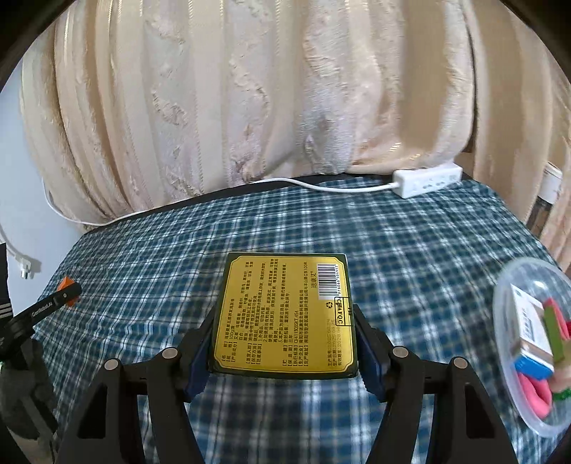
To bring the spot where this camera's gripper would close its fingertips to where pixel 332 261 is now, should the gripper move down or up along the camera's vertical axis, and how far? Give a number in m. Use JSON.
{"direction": "up", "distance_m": 0.031}

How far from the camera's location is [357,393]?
0.143 m

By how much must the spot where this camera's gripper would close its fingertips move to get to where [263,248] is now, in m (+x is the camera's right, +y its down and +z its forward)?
(-0.033, -0.039, 0.172)

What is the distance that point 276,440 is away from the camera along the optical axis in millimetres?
122

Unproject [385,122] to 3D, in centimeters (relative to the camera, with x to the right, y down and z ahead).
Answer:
(20.3, -26.5, 36.2)

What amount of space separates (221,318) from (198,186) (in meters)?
0.462

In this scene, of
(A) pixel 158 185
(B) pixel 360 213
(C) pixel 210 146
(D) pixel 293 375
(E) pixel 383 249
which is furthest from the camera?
(A) pixel 158 185

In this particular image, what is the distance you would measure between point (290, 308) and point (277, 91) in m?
0.389

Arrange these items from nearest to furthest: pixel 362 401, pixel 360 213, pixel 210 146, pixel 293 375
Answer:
1. pixel 293 375
2. pixel 362 401
3. pixel 360 213
4. pixel 210 146

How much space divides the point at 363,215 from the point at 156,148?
44.4 centimetres

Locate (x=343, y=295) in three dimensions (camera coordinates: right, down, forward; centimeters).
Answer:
(2.7, 2.1, 10.0)

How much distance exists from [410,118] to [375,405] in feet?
1.514

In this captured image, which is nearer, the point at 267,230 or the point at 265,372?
the point at 265,372

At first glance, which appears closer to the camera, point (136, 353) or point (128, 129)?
point (136, 353)

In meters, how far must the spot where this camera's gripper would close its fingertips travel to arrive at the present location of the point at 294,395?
0.084

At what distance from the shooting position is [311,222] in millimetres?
329

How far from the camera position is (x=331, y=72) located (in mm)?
243

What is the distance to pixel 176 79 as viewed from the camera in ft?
0.939

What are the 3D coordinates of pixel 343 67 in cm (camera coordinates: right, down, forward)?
(8.7, -28.1, 24.2)

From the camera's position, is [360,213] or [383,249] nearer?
[383,249]

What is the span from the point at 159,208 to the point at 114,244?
0.154m

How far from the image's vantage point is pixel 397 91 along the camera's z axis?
312 millimetres

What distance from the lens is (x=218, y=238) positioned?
337 millimetres

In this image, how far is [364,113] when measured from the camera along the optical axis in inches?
12.39

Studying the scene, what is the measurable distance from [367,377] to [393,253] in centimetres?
21.1

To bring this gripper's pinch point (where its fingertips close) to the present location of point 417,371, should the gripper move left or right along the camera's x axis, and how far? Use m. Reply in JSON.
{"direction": "right", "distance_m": 0.045}

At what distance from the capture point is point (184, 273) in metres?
0.286
